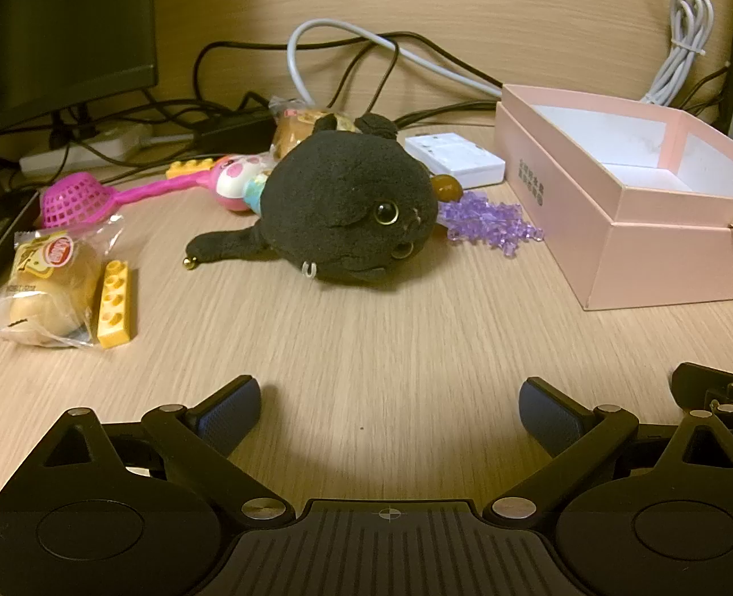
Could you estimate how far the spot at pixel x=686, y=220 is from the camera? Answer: 0.158m from the camera.
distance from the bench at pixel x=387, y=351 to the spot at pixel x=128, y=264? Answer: ~0.174m
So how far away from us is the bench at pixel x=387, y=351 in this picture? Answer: The depth is 0.180m.
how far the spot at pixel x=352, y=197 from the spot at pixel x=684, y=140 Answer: Estimated: 0.309m.
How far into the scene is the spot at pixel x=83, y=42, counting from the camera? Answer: 0.231m or so.
